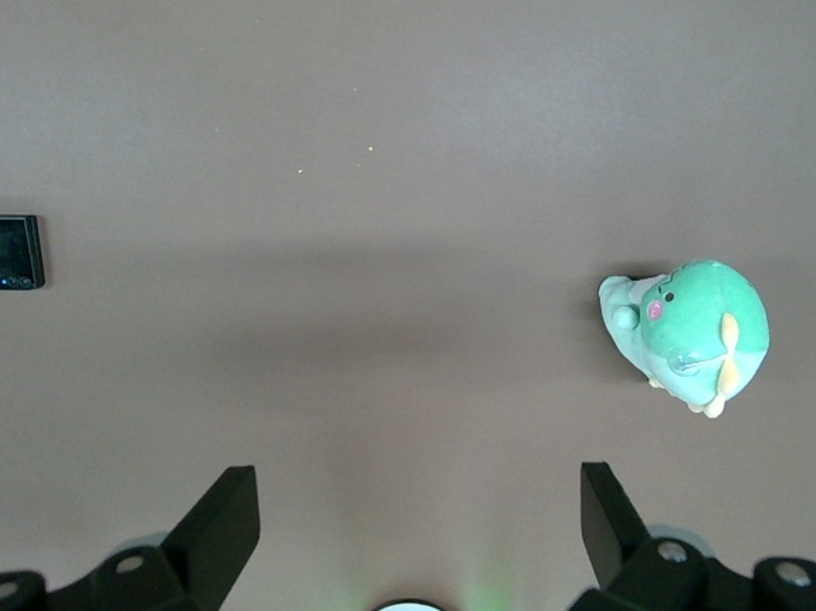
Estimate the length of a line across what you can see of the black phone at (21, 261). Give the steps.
Physical span ≈ 8.4 cm
Opposite edges: (21, 216), (21, 289)
Span in pixels = 289 - 216 = 73 px
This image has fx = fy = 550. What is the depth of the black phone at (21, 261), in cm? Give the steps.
Depth = focal length · physical span / span in pixels = 550 · 8.4 / 73 = 63.3 cm
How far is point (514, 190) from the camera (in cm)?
59.1
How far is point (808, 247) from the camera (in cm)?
59.7
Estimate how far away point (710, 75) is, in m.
0.56
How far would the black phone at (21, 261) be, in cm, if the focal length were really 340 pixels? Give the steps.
Depth = focal length · physical span / span in pixels = 340 · 8.4 / 73 = 39.1 cm
